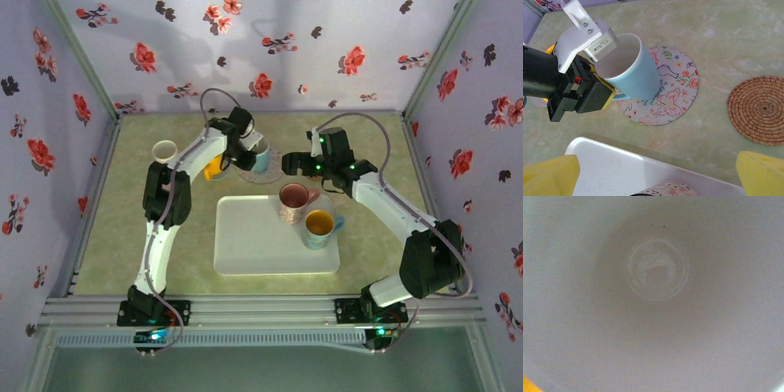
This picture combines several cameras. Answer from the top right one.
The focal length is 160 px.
Query: Alignment to the light blue ceramic cup at column 631, row 69, two components please: lateral and vertical. I need it in cm. A rough figure will do.
Result: Left 3 centimeters / up 2 centimeters
Query: sideways move needed to align with the butterfly at column 673, row 93 (cm)? A rough figure will do.
Result: Right 3 centimeters
Query: Forward distance along the tool axis, fingertips to the butterfly at column 673, row 93 (cm)? A rough figure will do.
Result: 21 centimeters
Query: how far is the light blue ceramic cup at column 631, row 69 in front of gripper along the direction its pointing
I need it in cm. A rough figure will do.
Result: 14 centimeters
